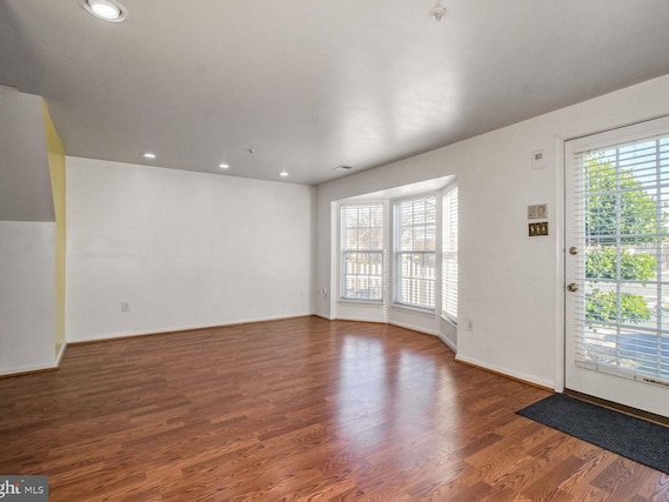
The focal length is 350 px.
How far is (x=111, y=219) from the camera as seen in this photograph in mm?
4960

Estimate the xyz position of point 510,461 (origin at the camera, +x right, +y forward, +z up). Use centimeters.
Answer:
(106, 205, -126)

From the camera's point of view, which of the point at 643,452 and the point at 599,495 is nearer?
the point at 599,495

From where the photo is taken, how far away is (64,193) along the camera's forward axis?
4.53m

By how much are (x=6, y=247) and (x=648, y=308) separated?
230 inches

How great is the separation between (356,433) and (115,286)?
166 inches

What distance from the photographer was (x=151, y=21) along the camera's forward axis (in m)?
1.94

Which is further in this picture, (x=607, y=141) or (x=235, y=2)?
(x=607, y=141)

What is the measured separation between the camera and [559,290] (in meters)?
3.03

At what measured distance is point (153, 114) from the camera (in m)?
3.26

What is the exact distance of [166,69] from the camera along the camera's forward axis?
8.06 ft

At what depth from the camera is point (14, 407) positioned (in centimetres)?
286

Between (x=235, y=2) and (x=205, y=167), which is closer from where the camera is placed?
(x=235, y=2)

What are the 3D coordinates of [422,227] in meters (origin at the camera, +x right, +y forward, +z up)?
(1.39, 5.44, 0.37)

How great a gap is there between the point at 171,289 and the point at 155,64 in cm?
379

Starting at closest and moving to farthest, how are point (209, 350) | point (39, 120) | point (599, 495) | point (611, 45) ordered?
1. point (599, 495)
2. point (611, 45)
3. point (39, 120)
4. point (209, 350)

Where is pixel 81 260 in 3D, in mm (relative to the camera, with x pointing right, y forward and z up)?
(-3392, 4772, -127)

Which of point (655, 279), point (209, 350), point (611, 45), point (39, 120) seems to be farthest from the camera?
point (209, 350)

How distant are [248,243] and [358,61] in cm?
429

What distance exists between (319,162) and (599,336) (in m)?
3.79

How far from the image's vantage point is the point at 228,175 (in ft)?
19.3

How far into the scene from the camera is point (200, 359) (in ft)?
13.4

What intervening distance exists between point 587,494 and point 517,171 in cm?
264
